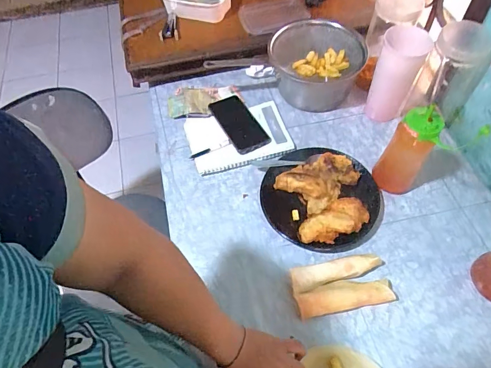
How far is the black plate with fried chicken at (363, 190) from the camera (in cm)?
70.4
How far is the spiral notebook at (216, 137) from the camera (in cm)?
80.3
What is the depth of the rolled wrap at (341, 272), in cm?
64.1
